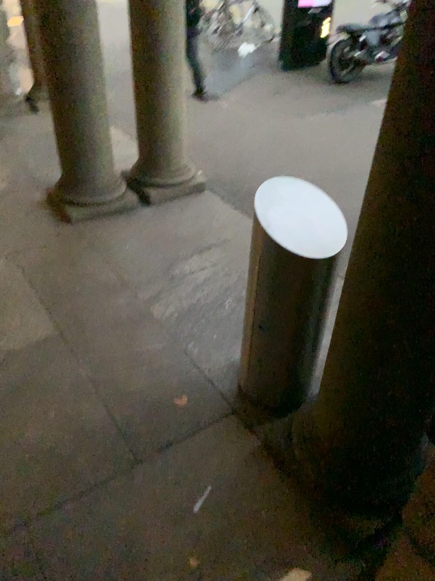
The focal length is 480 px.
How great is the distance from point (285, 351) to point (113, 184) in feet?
7.85

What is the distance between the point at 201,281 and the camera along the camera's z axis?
3.19 meters

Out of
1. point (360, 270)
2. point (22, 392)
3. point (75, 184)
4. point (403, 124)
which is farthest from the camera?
point (75, 184)

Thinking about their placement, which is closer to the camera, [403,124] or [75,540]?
[403,124]

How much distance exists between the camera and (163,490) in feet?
6.46

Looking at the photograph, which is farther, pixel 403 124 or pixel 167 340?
pixel 167 340

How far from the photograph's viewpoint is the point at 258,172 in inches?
186

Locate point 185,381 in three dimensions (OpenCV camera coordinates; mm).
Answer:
(-158, 498, 2463)

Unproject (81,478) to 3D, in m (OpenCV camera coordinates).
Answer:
(-0.56, 0.81, 2.00)

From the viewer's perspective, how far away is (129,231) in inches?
145

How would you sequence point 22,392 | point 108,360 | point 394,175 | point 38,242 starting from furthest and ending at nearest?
point 38,242
point 108,360
point 22,392
point 394,175

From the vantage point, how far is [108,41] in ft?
11.0

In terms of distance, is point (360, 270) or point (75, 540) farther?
point (75, 540)

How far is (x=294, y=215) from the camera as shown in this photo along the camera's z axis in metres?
1.90

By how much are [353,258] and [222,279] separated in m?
1.75

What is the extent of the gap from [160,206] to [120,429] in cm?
227

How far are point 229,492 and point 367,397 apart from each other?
0.74 meters

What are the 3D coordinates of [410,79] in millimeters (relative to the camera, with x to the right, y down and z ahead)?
(441, -466, 1092)

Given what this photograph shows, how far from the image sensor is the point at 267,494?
77.5 inches

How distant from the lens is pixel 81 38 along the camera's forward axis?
323cm

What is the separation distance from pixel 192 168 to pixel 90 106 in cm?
126

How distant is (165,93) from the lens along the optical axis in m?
3.79

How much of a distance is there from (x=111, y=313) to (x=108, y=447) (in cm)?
95
